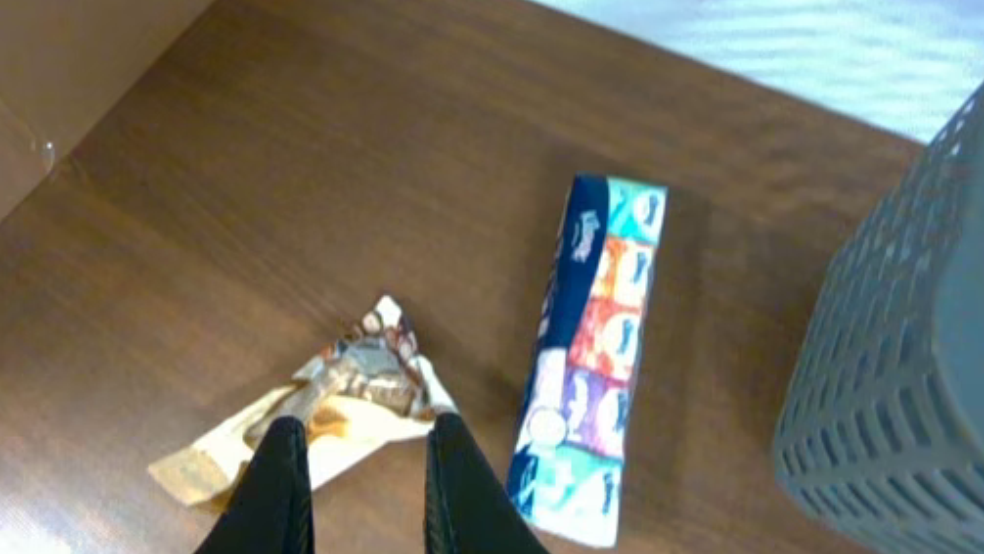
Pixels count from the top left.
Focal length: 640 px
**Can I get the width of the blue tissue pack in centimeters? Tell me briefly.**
About 7.0 centimetres, judging by the image.

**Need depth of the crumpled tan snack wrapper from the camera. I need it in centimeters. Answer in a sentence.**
It's roughly 46.0 centimetres from the lens.

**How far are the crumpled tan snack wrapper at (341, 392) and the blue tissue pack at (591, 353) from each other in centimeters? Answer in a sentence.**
My estimate is 18.1 centimetres.

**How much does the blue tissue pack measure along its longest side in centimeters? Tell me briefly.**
Roughly 26.6 centimetres at its longest.

